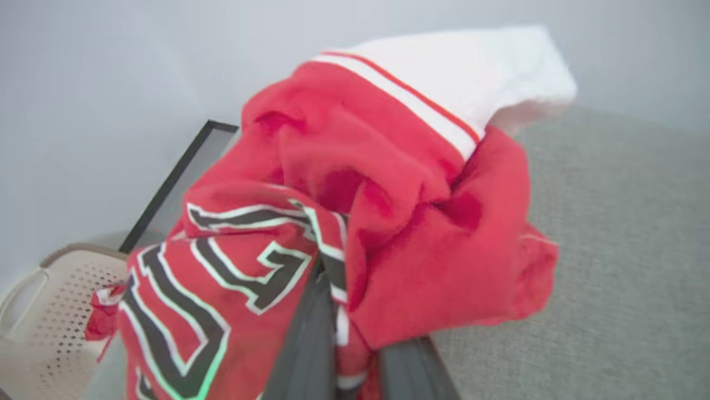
range to point x=638, y=20: 253 mm
larger camera distance point x=75, y=164 or point x=635, y=167: point x=75, y=164
sensor-to-point x=575, y=349 distance: 143 mm
point x=633, y=145 z-depth: 218 mm
